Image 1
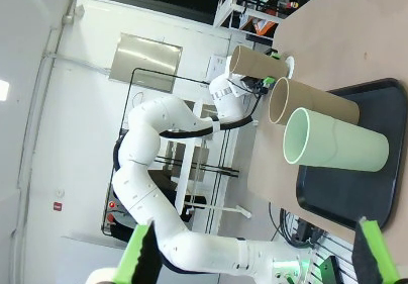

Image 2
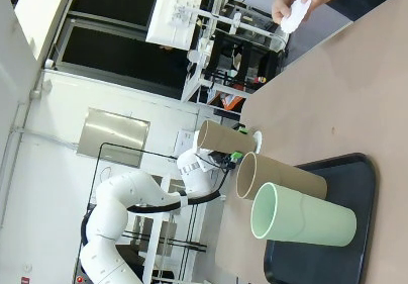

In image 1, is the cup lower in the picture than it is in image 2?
no
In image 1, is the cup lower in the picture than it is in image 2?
no
